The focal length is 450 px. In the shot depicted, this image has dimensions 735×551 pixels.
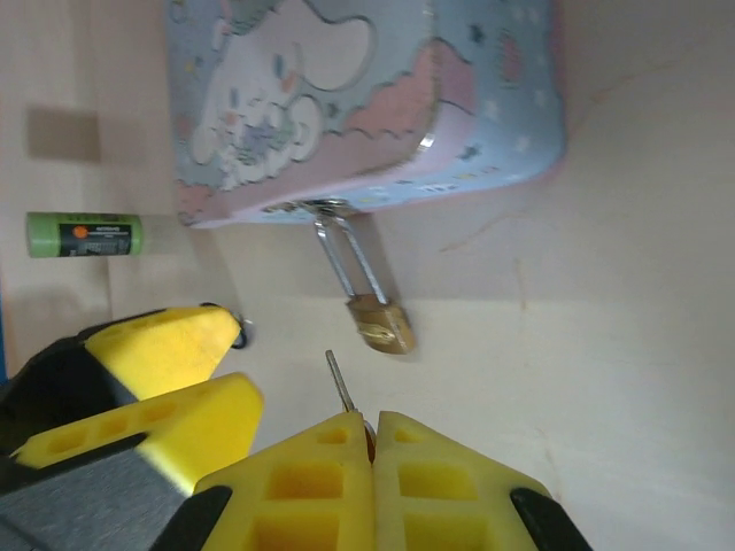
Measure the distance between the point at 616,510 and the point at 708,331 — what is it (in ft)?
0.225

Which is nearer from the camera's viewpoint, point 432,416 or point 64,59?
point 432,416

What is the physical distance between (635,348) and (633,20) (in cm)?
10.3

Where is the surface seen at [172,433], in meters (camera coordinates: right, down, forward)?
(-0.052, 0.042, 0.120)

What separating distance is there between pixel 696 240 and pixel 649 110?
4.2 centimetres

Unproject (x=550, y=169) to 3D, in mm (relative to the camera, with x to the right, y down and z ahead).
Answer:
(66, -38, 161)

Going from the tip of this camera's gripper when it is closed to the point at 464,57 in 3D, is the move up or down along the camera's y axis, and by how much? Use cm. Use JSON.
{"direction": "up", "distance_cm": 8.8}

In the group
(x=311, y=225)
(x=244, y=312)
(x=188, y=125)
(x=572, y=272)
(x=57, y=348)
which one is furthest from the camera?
(x=244, y=312)

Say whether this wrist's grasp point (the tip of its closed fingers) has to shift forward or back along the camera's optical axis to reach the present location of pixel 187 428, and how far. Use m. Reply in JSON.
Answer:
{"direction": "forward", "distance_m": 0.030}

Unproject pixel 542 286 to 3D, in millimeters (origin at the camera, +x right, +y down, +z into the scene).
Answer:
(65, 4, 166)

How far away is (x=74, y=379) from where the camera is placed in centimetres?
19.4

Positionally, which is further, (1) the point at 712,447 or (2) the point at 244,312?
(2) the point at 244,312

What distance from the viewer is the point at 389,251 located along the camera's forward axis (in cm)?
22.4

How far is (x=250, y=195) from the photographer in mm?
174

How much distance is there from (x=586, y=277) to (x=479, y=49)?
8.4 centimetres

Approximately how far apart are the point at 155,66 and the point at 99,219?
0.596ft

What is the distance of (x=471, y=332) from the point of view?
191 mm

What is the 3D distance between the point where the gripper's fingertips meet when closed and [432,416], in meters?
0.124

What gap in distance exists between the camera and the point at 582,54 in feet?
0.491

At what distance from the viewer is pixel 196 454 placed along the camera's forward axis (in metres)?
0.125

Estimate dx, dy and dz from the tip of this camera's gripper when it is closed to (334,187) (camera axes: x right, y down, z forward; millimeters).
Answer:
(-11, -61, 48)

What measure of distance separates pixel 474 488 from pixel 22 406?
179 millimetres

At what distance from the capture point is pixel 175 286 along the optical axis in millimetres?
462

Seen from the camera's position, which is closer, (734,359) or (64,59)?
(734,359)

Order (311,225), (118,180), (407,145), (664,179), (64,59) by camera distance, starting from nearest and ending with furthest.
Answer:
(407,145), (664,179), (311,225), (118,180), (64,59)

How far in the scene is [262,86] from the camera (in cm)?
16.3

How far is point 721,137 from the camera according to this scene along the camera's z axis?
0.124 metres
